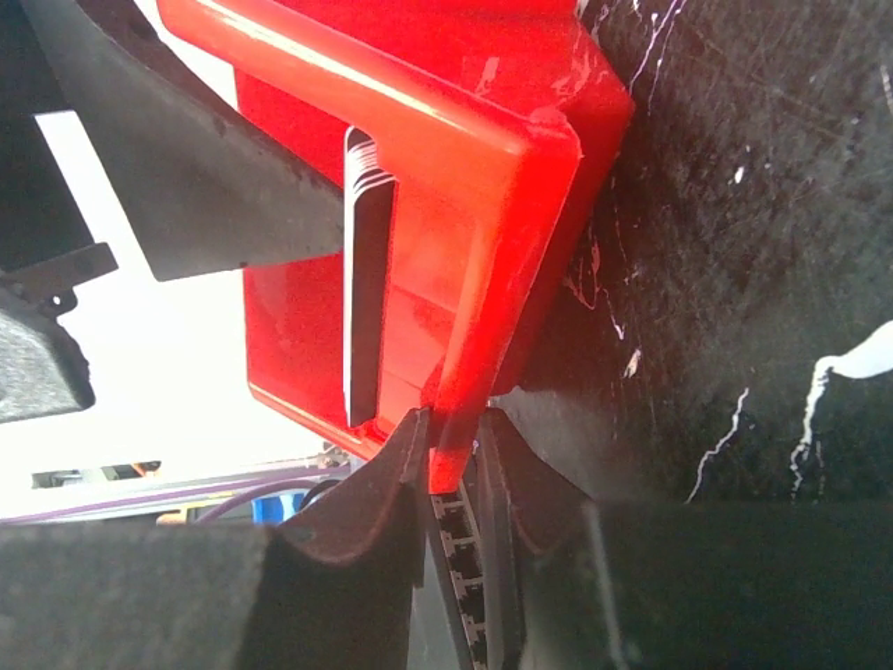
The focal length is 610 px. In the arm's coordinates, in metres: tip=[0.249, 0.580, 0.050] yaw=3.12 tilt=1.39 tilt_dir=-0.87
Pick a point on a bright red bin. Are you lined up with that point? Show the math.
Bright red bin: pixel (321, 59)
Going straight down, the gripper lands at: (560, 412)
Gap right in the image ~ 0.051 m (as if seen from straight overhead; perspective puts the point's pixel left of the landing spot)
Gap up in the image ~ 0.063 m
Image right, in the arm's axes = (cos(yaw), sin(yaw)) = (cos(3.12), sin(3.12)) = (-1.000, 0.022)
Image up, in the arm's axes = (-sin(yaw), cos(yaw)) = (-0.022, -1.000)
Move = gap right * image right + gap up * image up = 0.051 * (-1.000, 0.022) + 0.063 * (-0.022, -1.000) = (-0.052, -0.062) m
Target = tip + move = (0.249, 0.580) + (-0.052, -0.062) = (0.197, 0.518) m
Distance to move = sqrt((-0.052)**2 + (-0.062)**2) = 0.081 m
Lined up (within 0.02 m)? 0.081 >= 0.02, so no
